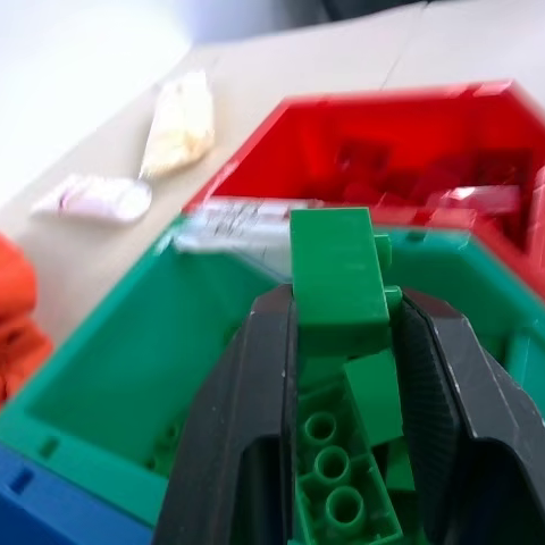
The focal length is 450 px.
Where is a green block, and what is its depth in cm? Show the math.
Location: (337, 277)
Endpoints: (293, 286), (380, 275)
Size in the image = sqrt((380 - 293)^2 + (286 - 275)^2) = 88 px
Real size: about 1.8 cm
Depth = focal length * real size / size in the image = 450 * 1.8 / 88 = 9.2 cm
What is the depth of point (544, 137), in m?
0.241
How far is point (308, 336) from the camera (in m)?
0.090
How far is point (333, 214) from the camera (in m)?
0.107
